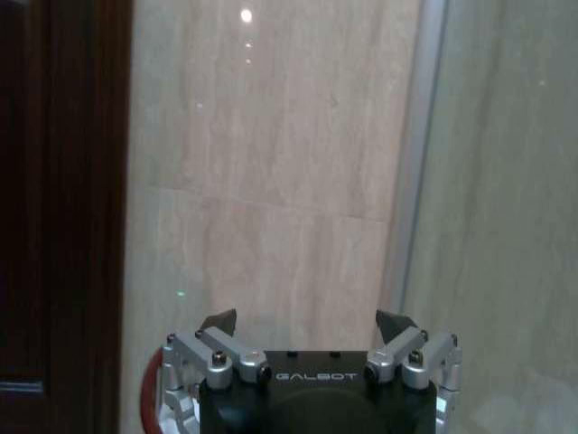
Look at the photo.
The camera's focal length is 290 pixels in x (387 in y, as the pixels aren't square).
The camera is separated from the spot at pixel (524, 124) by 60.0 cm.
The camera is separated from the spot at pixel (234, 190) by 52.6 cm.
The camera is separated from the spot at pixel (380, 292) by 59.1 cm.
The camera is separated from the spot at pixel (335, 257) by 57.0 cm.
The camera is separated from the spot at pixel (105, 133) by 46.9 cm.
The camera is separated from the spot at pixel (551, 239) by 64.1 cm.
